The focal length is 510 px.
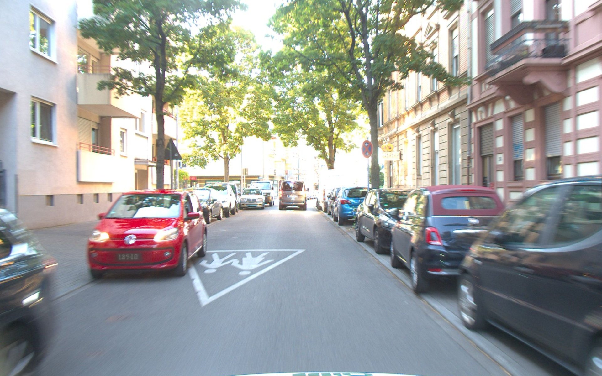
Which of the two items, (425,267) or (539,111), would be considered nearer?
(425,267)

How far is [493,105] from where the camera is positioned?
16645 millimetres

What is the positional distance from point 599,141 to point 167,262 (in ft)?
30.5

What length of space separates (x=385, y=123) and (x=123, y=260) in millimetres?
28993

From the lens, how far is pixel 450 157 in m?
21.6

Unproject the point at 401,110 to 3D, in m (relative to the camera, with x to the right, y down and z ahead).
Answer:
(5.79, -4.33, 30.66)

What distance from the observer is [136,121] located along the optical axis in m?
27.4

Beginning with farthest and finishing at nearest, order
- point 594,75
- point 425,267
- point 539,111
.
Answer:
point 539,111 > point 594,75 > point 425,267

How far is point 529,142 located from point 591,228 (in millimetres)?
11734

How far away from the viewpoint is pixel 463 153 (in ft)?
65.1

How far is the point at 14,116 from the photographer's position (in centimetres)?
1513

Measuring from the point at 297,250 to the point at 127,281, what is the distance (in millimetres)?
4723

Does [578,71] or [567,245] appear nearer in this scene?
[567,245]

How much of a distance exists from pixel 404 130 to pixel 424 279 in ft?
74.6

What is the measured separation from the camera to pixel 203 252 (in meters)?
11.1

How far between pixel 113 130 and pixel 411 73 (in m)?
14.5

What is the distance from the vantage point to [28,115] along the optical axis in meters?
15.8

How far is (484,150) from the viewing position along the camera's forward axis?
710 inches

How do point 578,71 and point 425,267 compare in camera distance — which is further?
point 578,71

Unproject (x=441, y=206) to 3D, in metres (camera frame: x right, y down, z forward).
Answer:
(1.95, 0.30, 7.31)

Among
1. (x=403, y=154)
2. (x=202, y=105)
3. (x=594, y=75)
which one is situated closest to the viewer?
(x=594, y=75)

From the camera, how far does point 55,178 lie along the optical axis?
690 inches

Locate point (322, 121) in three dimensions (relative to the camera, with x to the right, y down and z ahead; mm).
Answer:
(1232, -4554, 38183)
